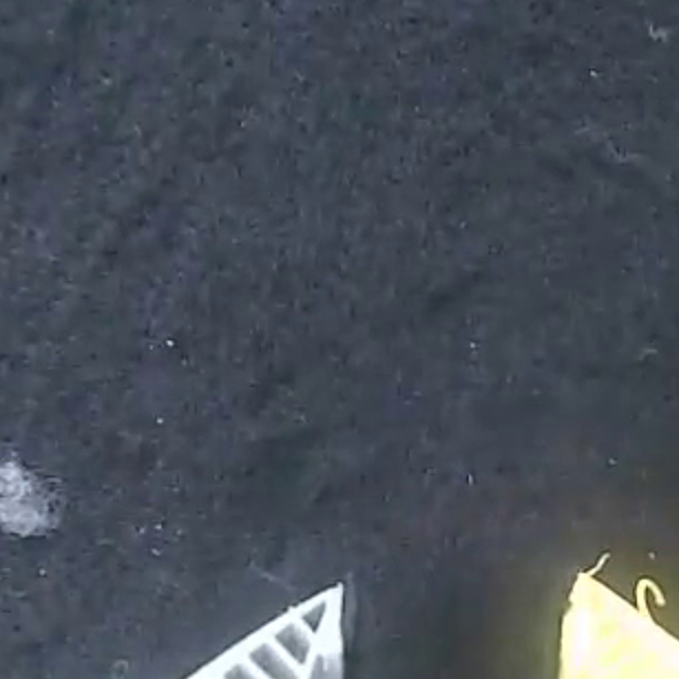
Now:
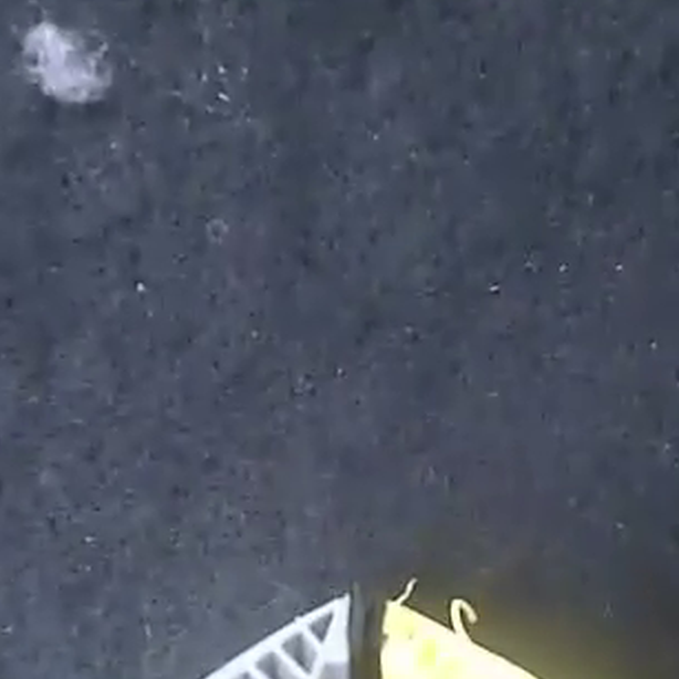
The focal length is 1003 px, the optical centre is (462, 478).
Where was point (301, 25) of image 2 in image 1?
[235, 503]
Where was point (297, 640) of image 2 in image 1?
on the gripper
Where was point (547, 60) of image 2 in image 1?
[431, 577]
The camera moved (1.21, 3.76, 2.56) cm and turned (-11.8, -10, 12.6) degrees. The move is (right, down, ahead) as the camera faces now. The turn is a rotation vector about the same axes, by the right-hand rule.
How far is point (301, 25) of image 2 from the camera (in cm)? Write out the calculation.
In image 1: (235, 503)
Lens distortion: small
Without the rotation = (235, 503) rotated by (11.8, 10, -12.6) degrees = (400, 327)
Shift in y = 327 - 25 = 302 px
Pixels from centre = 327 - 478 = -151 px
Depth = (focal length * move down - pixels from centre * move ahead) / shift = (1003 * 3.76 - (-151) * 2.56) / 302 = (3771.28 - (-386.56)) / 302 = 4157.84 / 302 = 13.8 cm
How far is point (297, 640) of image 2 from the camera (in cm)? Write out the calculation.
In image 1: it moves with the camera, so can't triangulate
Depth: about 12.0 cm
